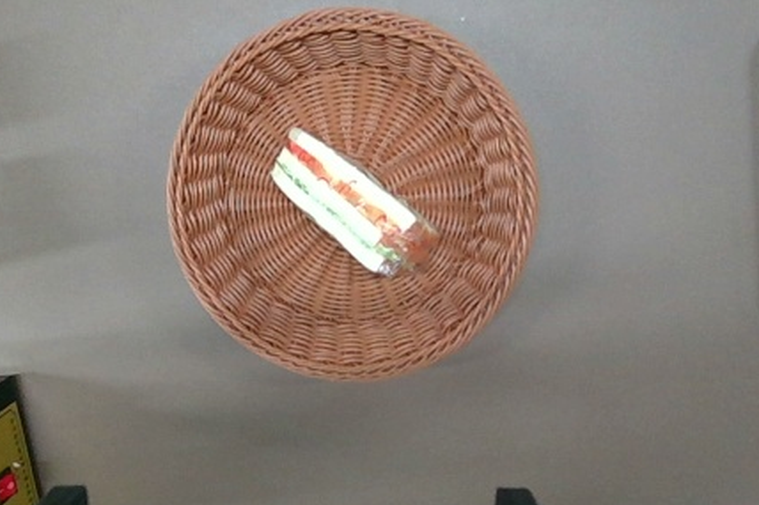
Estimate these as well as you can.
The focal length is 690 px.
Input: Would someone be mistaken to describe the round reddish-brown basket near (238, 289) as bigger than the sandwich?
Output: No.
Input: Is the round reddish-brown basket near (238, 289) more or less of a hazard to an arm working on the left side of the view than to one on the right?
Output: More.
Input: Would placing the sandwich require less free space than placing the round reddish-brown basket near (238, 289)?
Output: Yes.
